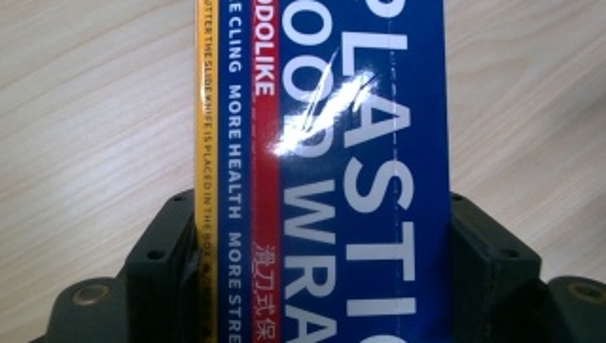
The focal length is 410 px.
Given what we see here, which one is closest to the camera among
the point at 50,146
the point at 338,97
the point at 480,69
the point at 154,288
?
the point at 154,288

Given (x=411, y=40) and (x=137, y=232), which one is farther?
(x=137, y=232)

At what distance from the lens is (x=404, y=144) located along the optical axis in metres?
0.09

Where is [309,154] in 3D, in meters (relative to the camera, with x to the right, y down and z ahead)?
(0.001, -0.003, 0.087)

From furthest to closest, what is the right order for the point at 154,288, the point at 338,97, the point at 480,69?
the point at 480,69 → the point at 338,97 → the point at 154,288

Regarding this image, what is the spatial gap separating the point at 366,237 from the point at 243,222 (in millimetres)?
26

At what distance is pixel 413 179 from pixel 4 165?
21.1 centimetres

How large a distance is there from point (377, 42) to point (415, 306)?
5.7 centimetres

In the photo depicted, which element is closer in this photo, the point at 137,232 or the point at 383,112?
the point at 383,112

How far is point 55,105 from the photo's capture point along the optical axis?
20.8cm

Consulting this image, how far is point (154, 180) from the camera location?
219 millimetres

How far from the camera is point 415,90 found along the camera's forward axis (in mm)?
92

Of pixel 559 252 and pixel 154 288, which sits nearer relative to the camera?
pixel 154 288

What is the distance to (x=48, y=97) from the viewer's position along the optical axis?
207 millimetres

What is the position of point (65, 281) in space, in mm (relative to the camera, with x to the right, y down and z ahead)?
(-127, 59, 208)

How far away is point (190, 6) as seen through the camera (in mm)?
226

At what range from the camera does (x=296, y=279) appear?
0.08 m

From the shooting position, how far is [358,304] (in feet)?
0.28

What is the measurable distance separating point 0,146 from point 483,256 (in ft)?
0.75

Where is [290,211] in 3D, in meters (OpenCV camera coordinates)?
(-0.003, 0.008, 0.085)

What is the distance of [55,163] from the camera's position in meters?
0.21

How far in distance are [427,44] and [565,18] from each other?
0.25 metres
